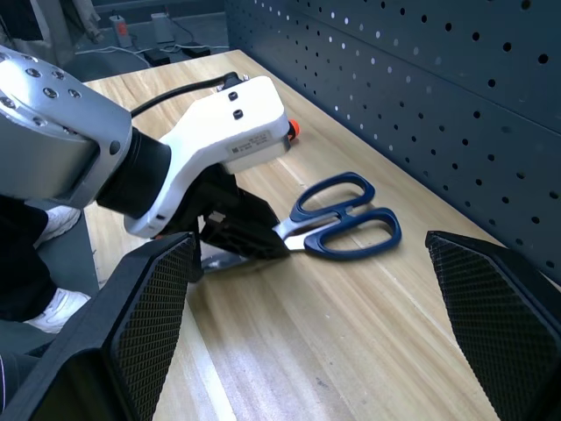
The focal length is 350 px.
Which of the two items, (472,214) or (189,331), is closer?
(189,331)

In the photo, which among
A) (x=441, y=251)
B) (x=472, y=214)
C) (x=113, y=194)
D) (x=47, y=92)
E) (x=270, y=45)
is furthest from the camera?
(x=270, y=45)

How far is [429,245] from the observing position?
108 millimetres

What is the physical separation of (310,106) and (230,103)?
12.54 inches

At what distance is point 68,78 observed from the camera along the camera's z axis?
0.175m

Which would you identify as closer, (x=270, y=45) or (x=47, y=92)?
(x=47, y=92)

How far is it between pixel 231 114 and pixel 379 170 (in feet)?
0.790

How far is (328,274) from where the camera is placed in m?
0.291

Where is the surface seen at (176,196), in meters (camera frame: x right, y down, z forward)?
(-0.058, -0.008, 0.203)

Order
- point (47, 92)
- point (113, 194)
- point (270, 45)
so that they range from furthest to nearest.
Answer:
1. point (270, 45)
2. point (113, 194)
3. point (47, 92)

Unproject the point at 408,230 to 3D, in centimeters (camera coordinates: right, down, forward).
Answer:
(12.4, 2.0, 32.4)

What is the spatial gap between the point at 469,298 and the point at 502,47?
0.798 ft

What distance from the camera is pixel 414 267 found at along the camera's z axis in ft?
0.966

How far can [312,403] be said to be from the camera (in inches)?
8.73

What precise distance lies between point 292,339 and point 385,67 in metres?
0.281

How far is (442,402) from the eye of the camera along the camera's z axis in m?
0.220

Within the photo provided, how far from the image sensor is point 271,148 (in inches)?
7.67

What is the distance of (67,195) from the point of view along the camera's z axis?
0.603 feet

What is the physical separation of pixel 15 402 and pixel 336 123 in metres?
0.451

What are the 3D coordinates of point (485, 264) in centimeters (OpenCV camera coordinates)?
(4.7, 1.2, 7.7)

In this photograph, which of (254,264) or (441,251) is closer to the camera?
(441,251)

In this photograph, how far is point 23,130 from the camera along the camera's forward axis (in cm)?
14.7

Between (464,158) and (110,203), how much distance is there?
0.962 ft
